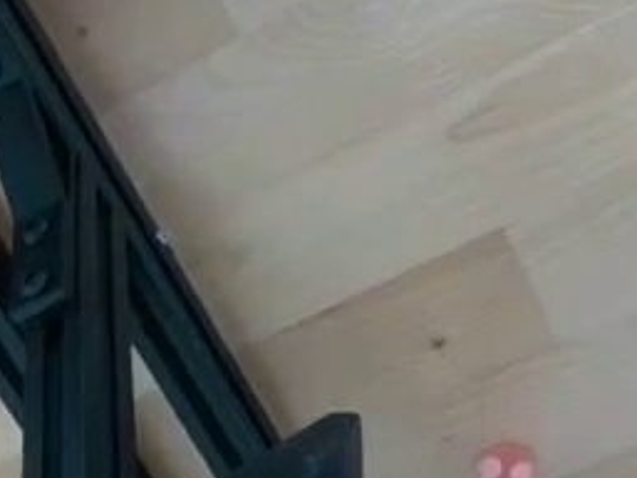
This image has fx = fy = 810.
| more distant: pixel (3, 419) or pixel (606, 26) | pixel (3, 419) |
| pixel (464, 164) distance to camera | 26.6 cm |
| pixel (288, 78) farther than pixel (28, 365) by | 3.6 cm |
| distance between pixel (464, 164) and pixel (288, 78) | 6.4 cm |
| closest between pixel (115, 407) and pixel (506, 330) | pixel (115, 407) |
